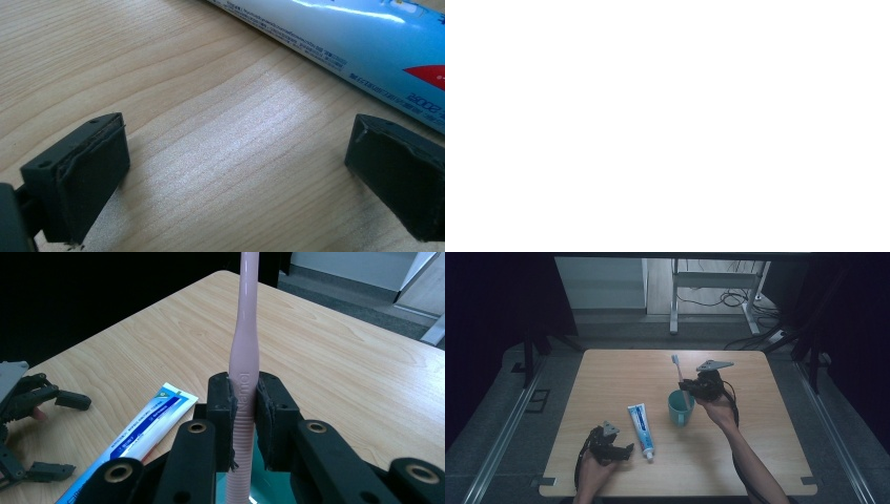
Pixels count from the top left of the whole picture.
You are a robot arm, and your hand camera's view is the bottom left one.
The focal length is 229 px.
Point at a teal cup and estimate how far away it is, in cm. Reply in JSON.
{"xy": [268, 484], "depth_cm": 22.1}
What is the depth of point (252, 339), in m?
0.091
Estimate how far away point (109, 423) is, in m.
0.305
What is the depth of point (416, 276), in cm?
141.5
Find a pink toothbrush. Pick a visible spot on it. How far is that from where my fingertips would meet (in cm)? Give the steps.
Where the fingertips would meet: pixel (239, 391), depth: about 11.2 cm
Pink toothbrush: pixel (244, 346), depth: about 9.1 cm
Forward = object depth - fingertip depth = 9.1 - 11.2 = -2.1 cm
Right of the fingertips: about 0.0 cm
Down from the fingertips: about -1.9 cm
Distance = sqrt(forward^2 + right^2 + down^2) = sqrt((-2.1)^2 + 0.0^2 + (-1.9)^2) = 2.8 cm
